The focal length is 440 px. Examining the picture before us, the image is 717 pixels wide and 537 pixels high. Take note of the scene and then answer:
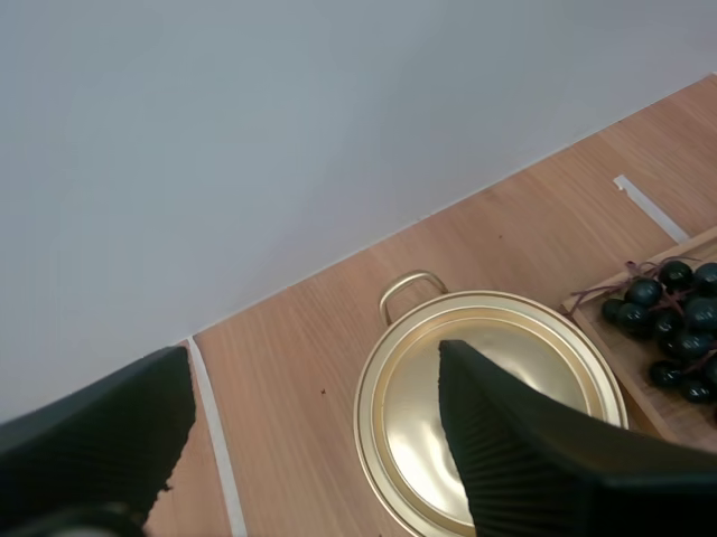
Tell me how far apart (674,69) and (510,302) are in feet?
1.054

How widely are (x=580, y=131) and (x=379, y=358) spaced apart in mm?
322

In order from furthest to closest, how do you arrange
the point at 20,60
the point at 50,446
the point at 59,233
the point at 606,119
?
the point at 606,119 > the point at 59,233 > the point at 20,60 > the point at 50,446

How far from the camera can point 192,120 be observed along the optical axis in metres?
0.262

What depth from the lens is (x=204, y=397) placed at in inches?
16.37

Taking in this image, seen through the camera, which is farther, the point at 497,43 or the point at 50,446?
the point at 497,43

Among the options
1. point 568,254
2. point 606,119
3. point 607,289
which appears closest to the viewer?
point 607,289

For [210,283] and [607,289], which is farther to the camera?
[210,283]

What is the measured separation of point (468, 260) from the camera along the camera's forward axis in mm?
419

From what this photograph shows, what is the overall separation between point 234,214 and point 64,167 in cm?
11.7

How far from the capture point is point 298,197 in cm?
35.7

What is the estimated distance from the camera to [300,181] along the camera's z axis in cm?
34.4

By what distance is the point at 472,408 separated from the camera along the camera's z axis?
0.306 feet

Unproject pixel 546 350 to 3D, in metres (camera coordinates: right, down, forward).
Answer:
(0.121, 0.057, 0.294)

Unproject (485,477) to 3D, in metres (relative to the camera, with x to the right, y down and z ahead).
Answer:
(0.024, 0.042, 0.087)

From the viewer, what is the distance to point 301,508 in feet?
1.144

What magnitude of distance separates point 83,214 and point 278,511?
27.0cm

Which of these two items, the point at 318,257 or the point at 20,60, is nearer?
the point at 20,60

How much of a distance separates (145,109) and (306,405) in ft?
0.877

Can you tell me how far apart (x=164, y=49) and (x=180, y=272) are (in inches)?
7.72

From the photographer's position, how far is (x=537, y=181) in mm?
442

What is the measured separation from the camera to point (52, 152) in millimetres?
242

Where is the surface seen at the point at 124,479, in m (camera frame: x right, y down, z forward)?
(-0.048, 0.042, 0.086)
